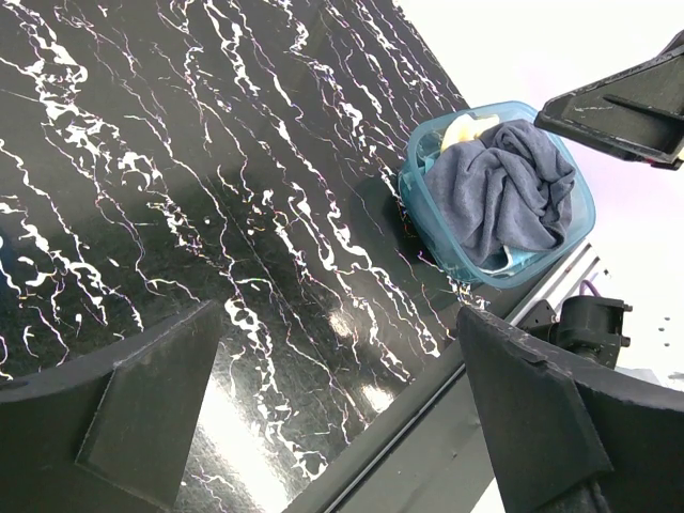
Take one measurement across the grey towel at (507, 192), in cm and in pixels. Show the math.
Real span ≈ 17.8 cm
Endpoints: (480, 138), (536, 250)
Span in pixels = √((536 − 480)² + (250 − 138)²) = 125 px
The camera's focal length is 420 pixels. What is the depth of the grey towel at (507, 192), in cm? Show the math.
Depth = focal length × real span ÷ span in pixels = 420 × 17.8 ÷ 125 = 59.8 cm
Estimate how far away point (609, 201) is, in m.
0.733
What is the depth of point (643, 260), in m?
0.739
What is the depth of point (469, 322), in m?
0.139
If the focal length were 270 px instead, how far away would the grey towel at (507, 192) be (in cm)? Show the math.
Depth = focal length × real span ÷ span in pixels = 270 × 17.8 ÷ 125 = 38.4 cm
